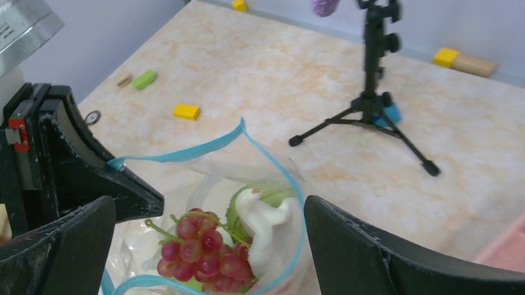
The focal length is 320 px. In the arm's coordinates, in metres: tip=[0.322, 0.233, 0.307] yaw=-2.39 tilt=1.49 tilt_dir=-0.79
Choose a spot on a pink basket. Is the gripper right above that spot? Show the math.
Pink basket: pixel (508, 255)
Spot straight below the gripper: (263, 279)
Gap right in the picture ≈ 0.246 m
Gap up in the picture ≈ 0.041 m
Picture right, in the arm's axes = (cos(yaw), sin(yaw)) = (cos(-2.39), sin(-2.39)) = (-0.731, -0.683)
Picture up, in the arm's axes = (-sin(yaw), cos(yaw)) = (0.683, -0.731)
Move = gap right × picture right + gap up × picture up = 0.246 × (-0.731, -0.683) + 0.041 × (0.683, -0.731) = (-0.152, -0.198) m
Target = tip + move = (0.322, 0.233) + (-0.152, -0.198) = (0.170, 0.035) m
Distance to move = √((-0.152)² + (-0.198)²) = 0.250 m
Lined up (within 0.02 m)? 0.250 ≥ 0.02, so no
